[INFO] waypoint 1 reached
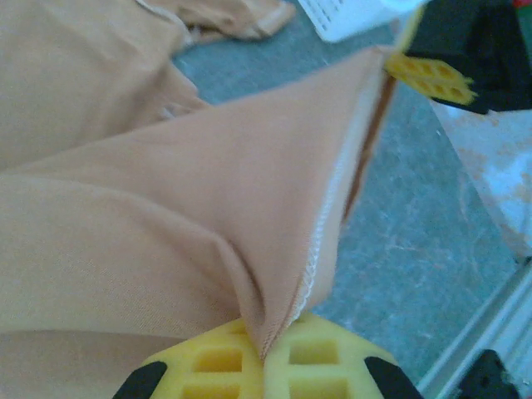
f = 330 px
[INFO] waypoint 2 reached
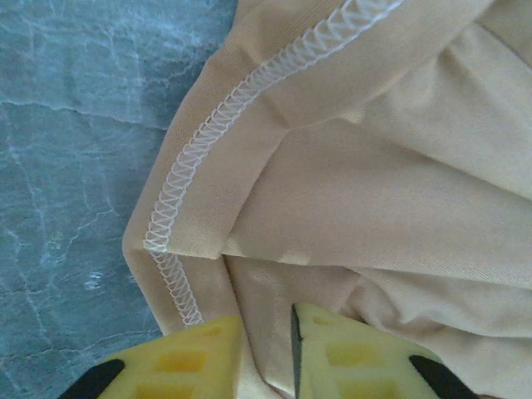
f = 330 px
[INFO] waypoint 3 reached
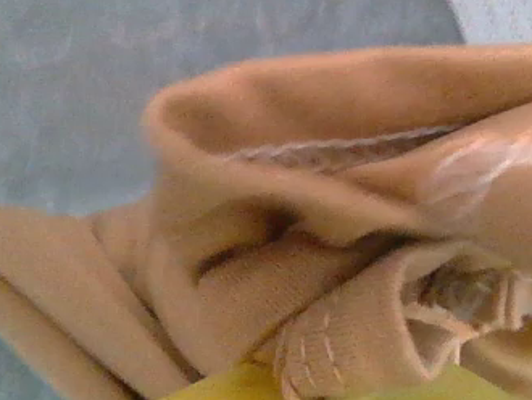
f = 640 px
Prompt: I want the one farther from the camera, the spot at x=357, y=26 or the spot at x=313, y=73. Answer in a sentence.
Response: Between the spot at x=357, y=26 and the spot at x=313, y=73, the greater distance from the camera belongs to the spot at x=357, y=26.

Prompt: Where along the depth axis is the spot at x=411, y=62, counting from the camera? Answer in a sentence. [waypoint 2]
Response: The distance from the camera to the spot at x=411, y=62 comes out to 0.079 m.

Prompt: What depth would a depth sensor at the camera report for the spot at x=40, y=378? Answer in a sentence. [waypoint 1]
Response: As far as I can tell, the spot at x=40, y=378 is 0.205 m from the camera.

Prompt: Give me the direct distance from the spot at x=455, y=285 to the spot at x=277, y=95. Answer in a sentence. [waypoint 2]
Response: In the real scene, the spot at x=455, y=285 and the spot at x=277, y=95 are separated by 0.084 m, point to point.

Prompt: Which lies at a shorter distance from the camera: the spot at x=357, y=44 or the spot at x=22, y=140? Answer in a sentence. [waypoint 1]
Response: Of the spot at x=357, y=44 and the spot at x=22, y=140, the lower depth value goes to the spot at x=22, y=140.

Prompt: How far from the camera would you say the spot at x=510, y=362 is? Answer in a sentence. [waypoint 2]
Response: The distance between the lens and the spot at x=510, y=362 is 0.120 m.

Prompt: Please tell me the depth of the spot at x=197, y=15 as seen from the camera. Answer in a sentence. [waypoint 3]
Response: The range from the camera to the spot at x=197, y=15 is 0.409 m.

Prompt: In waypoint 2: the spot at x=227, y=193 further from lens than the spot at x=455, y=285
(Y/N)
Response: N

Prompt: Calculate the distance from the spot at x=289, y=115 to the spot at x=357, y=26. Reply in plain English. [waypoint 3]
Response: Straight-line distance, the spot at x=289, y=115 to the spot at x=357, y=26: 0.452 m.

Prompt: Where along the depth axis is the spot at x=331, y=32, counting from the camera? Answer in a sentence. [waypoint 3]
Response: The spot at x=331, y=32 lies at roughly 0.478 m from the camera.

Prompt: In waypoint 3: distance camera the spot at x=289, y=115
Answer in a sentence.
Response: From where the picture was taken, the spot at x=289, y=115 is about 0.071 m away.

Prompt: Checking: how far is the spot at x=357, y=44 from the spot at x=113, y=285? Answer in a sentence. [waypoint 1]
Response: The distance separating the spot at x=357, y=44 and the spot at x=113, y=285 is roughly 0.424 m.

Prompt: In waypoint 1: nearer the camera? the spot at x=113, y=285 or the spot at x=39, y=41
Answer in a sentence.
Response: When the spot at x=113, y=285 and the spot at x=39, y=41 are compared by distance to the camera, the closer is the spot at x=113, y=285.

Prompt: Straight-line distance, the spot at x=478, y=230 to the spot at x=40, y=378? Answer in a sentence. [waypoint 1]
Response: The direct distance between the spot at x=478, y=230 and the spot at x=40, y=378 works out to 0.516 m.

